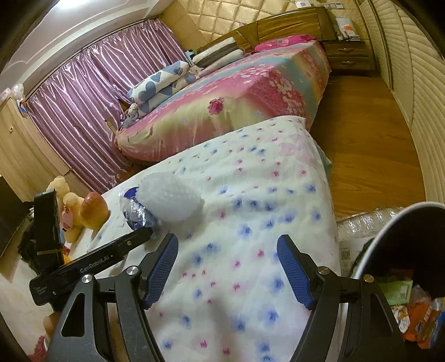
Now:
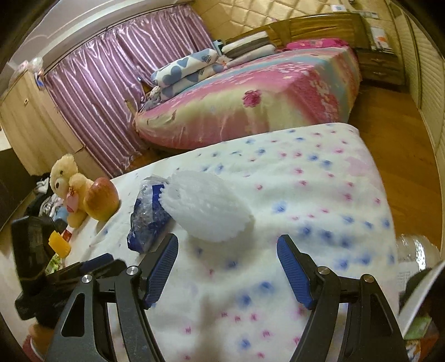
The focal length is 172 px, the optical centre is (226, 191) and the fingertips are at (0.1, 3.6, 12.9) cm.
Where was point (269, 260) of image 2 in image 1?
[213, 228]
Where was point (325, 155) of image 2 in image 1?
[262, 145]
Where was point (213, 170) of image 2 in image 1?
[179, 172]
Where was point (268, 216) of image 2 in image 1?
[214, 198]
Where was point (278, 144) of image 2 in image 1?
[227, 143]
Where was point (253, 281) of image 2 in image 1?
[202, 244]
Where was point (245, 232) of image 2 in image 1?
[196, 212]
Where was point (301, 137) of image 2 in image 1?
[246, 134]
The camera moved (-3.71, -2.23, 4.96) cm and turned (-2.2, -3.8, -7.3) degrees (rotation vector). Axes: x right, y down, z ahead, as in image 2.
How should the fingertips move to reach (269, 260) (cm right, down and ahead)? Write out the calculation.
Same point in image 1: (213, 228)
Lens distortion: small
Without the rotation = (213, 228) rotated by (2.2, 3.8, 7.3) degrees = (220, 220)
Disparity in x = 220 - 269 = -49 px
Pixels from centre = 220 - 226 = -6 px
Depth = (focal length × move right - pixels from centre × move ahead) / disparity = (172 × (-3.71) - (-6) × 4.96) / (-49) = (-638.12 - (-29.76)) / (-49) = -608.36 / (-49) = 12.4 cm
Right of the camera ≈ 3.4 cm
Down from the camera ≈ 5.4 cm
Offset = (right, down, depth) - fingertips = (3.4, 5.4, 12.4) - (0.1, 3.6, 12.9) = (3.3, 1.8, -0.5) cm
Would the fingertips close on that exact spot? maybe
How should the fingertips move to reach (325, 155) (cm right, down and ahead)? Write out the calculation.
Same point in image 1: (262, 145)
Lens distortion: too large to triangulate
Depth by eye ≈ 15.7 cm
Right of the camera ≈ 10.5 cm
Down from the camera ≈ -3.8 cm
Offset = (right, down, depth) - fingertips = (10.5, -3.8, 15.7) - (0.1, 3.6, 12.9) = (10.4, -7.4, 2.8) cm
Would the fingertips close on that exact spot? no
